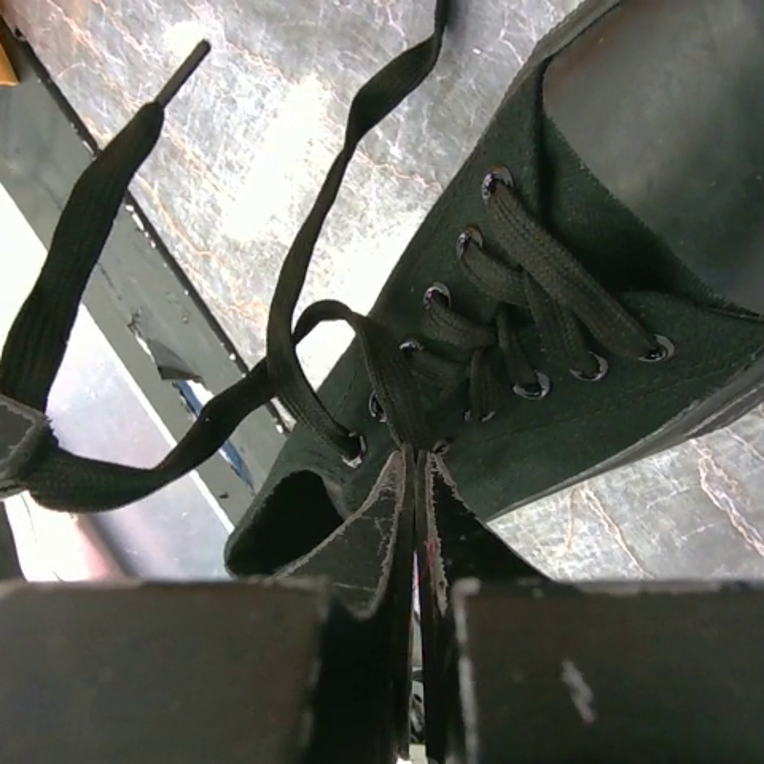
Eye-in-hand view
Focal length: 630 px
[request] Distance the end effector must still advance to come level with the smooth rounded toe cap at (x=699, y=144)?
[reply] Something like 1.3 cm.
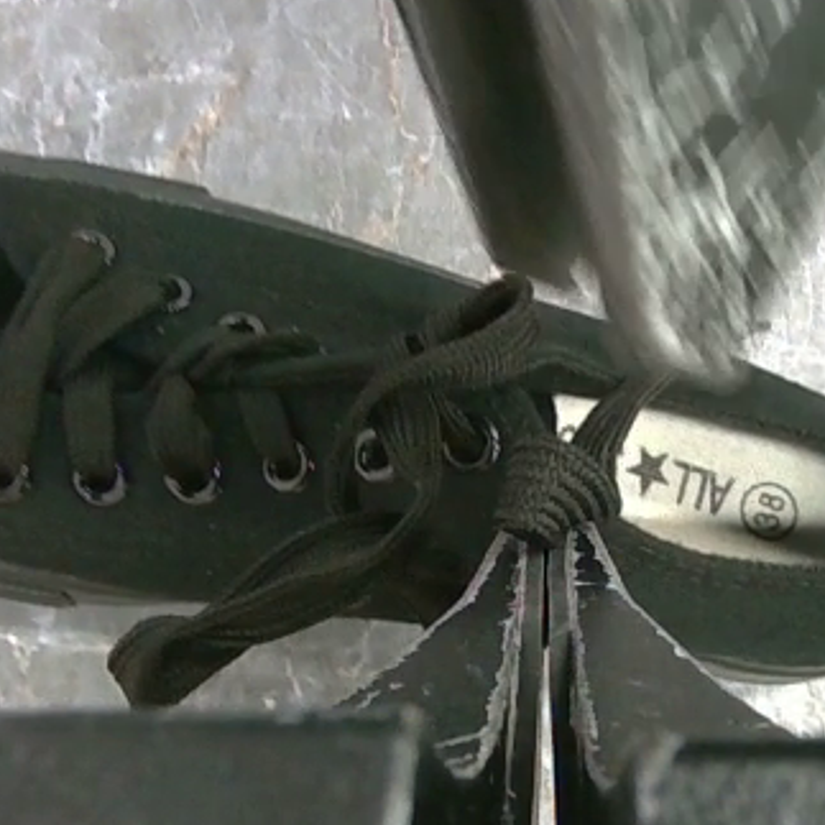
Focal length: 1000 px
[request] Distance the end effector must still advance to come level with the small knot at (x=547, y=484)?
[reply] Something like 0.8 cm.
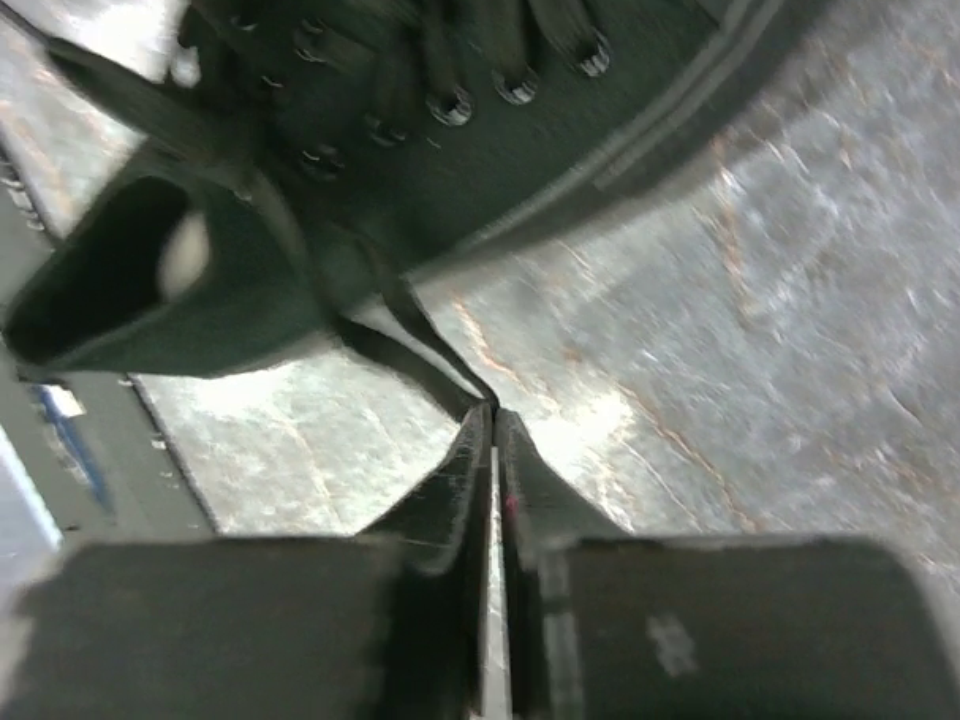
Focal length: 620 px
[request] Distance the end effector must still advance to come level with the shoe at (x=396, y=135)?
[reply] Something like 4.7 cm.
